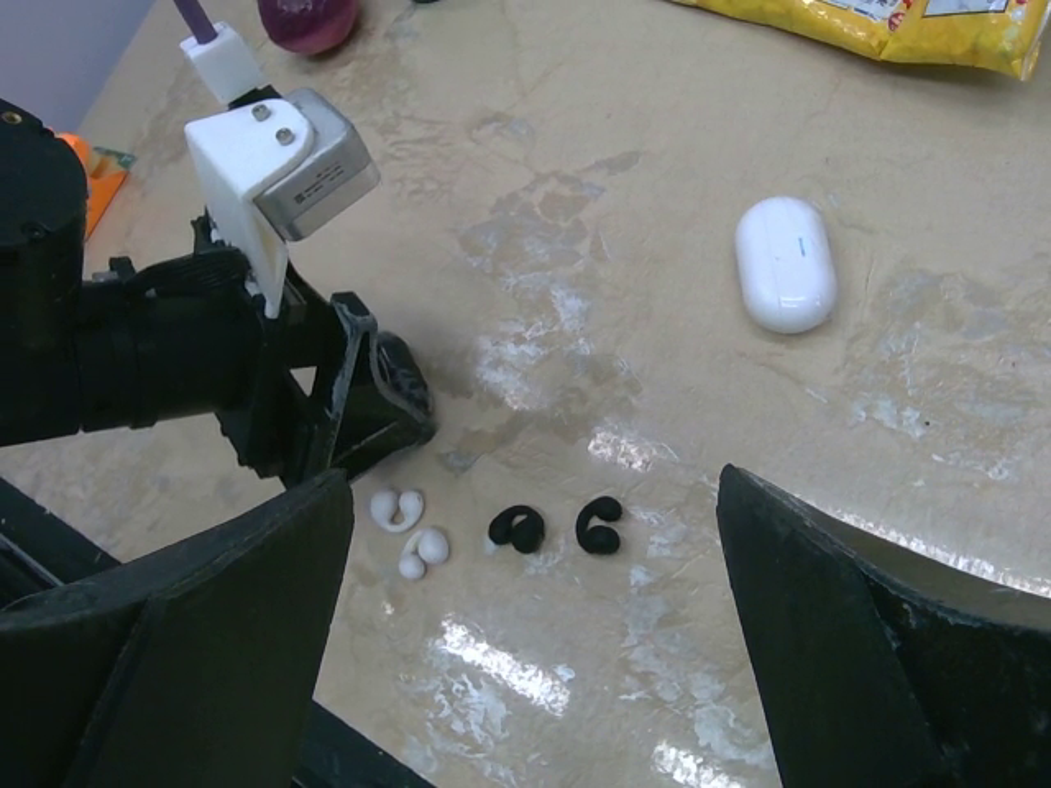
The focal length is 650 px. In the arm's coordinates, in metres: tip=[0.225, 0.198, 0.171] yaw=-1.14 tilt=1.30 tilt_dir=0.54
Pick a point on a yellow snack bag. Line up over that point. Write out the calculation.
Yellow snack bag: at (987, 33)
Where the gripper would land: (672, 574)
Gap right in the image ≈ 0.158 m
Gap up in the image ≈ 0.203 m
Image right, in the arm's axes = (cos(yaw), sin(yaw)) = (cos(-1.14), sin(-1.14)) = (0.418, -0.909)
Image up, in the arm's axes = (-sin(yaw), cos(yaw)) = (0.909, 0.418)
Move = gap right × image right + gap up × image up = 0.158 × (0.418, -0.909) + 0.203 × (0.909, 0.418) = (0.251, -0.059) m
Goal = tip + move = (0.225, 0.198) + (0.251, -0.059) = (0.476, 0.139) m
Distance to move = √(0.251² + (-0.059)²) = 0.258 m
Lined up already (within 0.02 m)? 0.258 ≥ 0.02, so no
